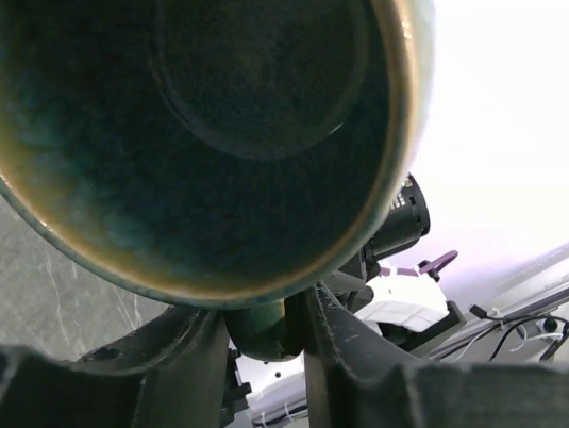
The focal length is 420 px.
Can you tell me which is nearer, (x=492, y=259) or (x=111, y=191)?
(x=111, y=191)

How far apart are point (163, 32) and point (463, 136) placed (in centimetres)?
76.6

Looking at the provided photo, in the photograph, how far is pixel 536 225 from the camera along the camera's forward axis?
32.83 inches

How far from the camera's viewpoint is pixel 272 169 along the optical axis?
12.7 centimetres

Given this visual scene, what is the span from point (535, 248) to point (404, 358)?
2.999 feet

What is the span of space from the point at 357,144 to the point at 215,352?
68mm

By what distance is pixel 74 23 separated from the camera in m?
0.108

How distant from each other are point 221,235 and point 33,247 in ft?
1.678

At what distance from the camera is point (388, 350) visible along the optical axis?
80 mm

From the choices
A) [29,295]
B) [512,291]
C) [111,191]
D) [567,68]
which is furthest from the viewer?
[512,291]

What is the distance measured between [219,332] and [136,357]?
50 mm

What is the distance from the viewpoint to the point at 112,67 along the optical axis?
0.119m

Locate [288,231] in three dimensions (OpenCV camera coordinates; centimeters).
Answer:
(0.1, 0.5, 10.6)

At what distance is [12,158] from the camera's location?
93 mm

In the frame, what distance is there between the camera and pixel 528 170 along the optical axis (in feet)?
2.651

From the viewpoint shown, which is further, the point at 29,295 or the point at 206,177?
the point at 29,295

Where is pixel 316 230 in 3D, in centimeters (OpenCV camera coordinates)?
(0.8, 0.4, 9.9)

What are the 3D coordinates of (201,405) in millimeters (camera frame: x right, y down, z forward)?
(-19, 44, 93)

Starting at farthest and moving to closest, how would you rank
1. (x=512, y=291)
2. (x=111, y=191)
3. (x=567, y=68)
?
(x=512, y=291)
(x=567, y=68)
(x=111, y=191)

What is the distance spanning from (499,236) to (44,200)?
889mm

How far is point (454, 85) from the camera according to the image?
76.5 cm

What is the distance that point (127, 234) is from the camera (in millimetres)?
105

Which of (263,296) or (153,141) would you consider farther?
(153,141)
